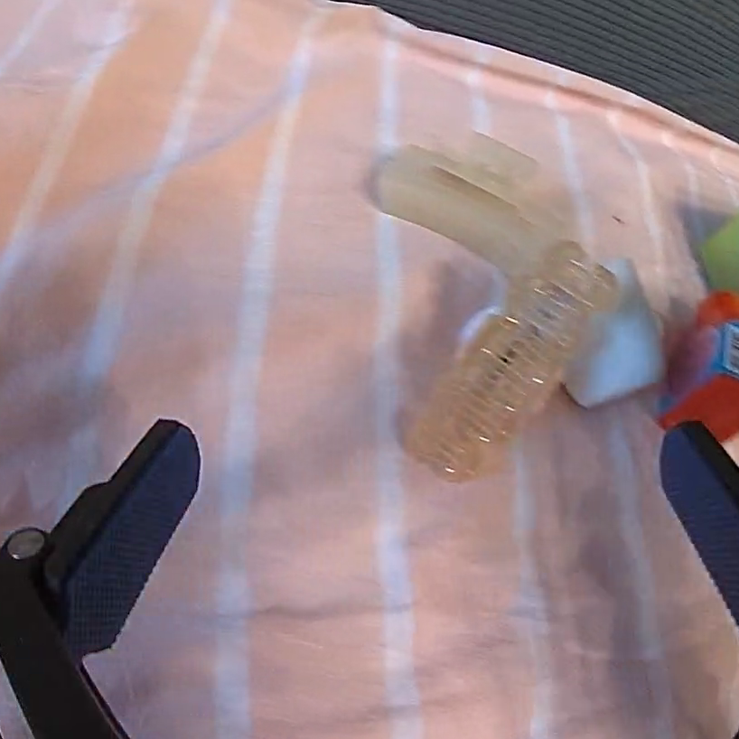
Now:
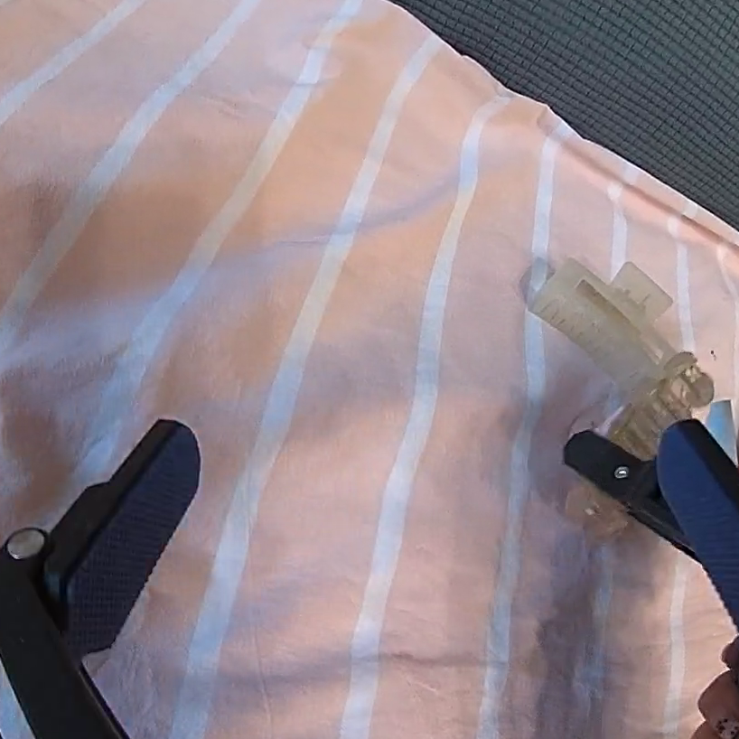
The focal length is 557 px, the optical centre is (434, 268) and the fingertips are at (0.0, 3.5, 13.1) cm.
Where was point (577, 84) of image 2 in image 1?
out of view
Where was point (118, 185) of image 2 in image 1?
out of view
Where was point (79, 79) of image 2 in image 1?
out of view
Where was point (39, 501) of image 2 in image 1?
out of view
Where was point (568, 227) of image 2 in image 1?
[418, 119]
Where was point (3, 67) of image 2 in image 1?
out of view
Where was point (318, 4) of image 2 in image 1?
out of view
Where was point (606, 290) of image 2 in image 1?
[463, 170]
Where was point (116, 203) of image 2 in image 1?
out of view
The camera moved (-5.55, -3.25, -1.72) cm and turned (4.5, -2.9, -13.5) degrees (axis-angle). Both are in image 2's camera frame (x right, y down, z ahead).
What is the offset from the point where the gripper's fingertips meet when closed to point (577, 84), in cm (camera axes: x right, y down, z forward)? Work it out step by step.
Match in image 1: out of view, so can't triangulate
Depth by eye: about 31.4 cm
Right of the camera: about 8.6 cm
Down from the camera: about -11.0 cm
Offset = (right, down, depth) - fingertips = (8.6, -11.0, 31.4) - (0.0, 3.5, 13.1) = (8.6, -14.5, 18.3) cm
Between the fingers? no
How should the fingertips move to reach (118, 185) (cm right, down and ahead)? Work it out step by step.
Match in image 1: out of view, so can't triangulate
Depth by eye: about 17.1 cm
Right of the camera: about -11.1 cm
Down from the camera: about -2.9 cm
Offset = (right, down, depth) - fingertips = (-11.1, -2.9, 17.1) - (0.0, 3.5, 13.1) = (-11.1, -6.4, 4.0) cm
Between the fingers? no
